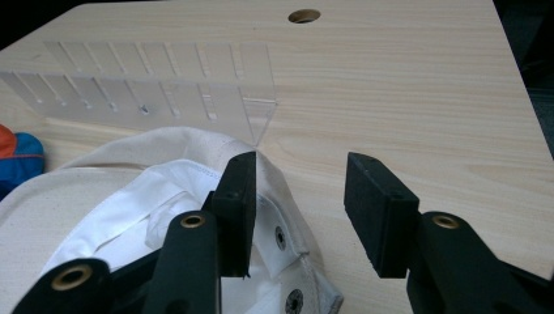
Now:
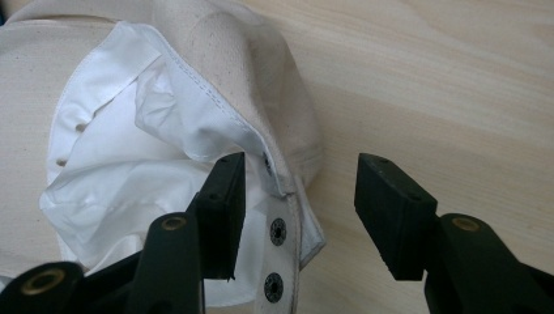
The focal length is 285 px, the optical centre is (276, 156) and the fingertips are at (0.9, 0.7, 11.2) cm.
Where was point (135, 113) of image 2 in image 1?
[145, 237]
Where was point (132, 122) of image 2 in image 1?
[140, 247]
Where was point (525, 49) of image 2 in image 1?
[468, 180]
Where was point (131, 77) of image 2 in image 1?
[143, 215]
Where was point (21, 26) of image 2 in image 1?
[66, 171]
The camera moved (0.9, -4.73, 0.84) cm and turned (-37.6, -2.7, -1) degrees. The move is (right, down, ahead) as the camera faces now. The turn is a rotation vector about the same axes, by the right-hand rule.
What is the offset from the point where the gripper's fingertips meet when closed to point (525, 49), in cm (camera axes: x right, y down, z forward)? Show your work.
In image 1: (468, 180)
Lens distortion: small
Without the rotation = (468, 180) rotated by (37.6, 2.7, 1) degrees = (528, -26)
Disparity in y = -26 - 49 = -75 px
Pixels from centre = -26 - 156 = -182 px
Depth = (focal length × move down - pixels from centre × move ahead) / disparity = (285 × (-4.73) - (-182) × 0.84) / (-75) = (-1348.05 - (-152.88)) / (-75) = -1195.17 / (-75) = 15.9 cm
Right of the camera ≈ 14.0 cm
Down from the camera ≈ -6.1 cm
Offset = (right, down, depth) - fingertips = (14.0, -6.1, 15.9) - (0.9, 0.7, 11.2) = (13.1, -6.8, 4.7) cm
Between the fingers? no
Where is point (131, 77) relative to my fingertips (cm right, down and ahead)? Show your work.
In image 1: (143, 215)
Lens distortion: small
Without the rotation = (143, 215) rotated by (37.6, 2.7, 1) degrees = (149, 16)
Disparity in y = 16 - 77 = -61 px
Pixels from centre = 16 - 156 = -140 px
Depth = (focal length × move down - pixels from centre × move ahead) / disparity = (285 × (-4.73) - (-140) × 0.84) / (-61) = (-1348.05 - (-117.6)) / (-61) = -1230.45 / (-61) = 20.2 cm
Right of the camera = (x - centre x) × depth / focal length = (131 - 276) × 20.2 / 285 = -10.3 cm
Down from the camera = (y - centre y) × depth / focal length = (77 - 156) × 20.2 / 285 = -5.6 cm
Offset = (right, down, depth) - fingertips = (-10.3, -5.6, 20.2) - (0.9, 0.7, 11.2) = (-11.2, -6.3, 9.0) cm
Between the fingers? no
